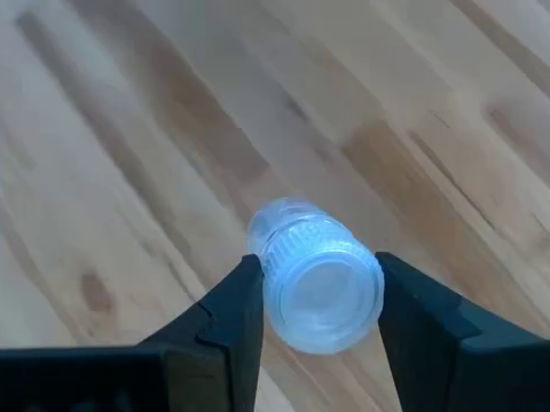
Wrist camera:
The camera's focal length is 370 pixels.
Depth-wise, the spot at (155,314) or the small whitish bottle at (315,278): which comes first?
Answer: The small whitish bottle at (315,278).
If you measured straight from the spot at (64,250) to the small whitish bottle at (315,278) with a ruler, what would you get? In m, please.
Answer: 0.240 m.
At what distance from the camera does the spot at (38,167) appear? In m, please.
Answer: 0.281 m.
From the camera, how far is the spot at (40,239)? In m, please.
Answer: 0.273 m.
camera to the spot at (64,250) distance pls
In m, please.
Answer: 0.269 m.
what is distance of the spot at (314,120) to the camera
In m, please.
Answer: 0.262 m.
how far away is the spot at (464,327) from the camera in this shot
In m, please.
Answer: 0.063 m.
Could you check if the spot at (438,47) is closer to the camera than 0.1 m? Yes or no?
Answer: No.
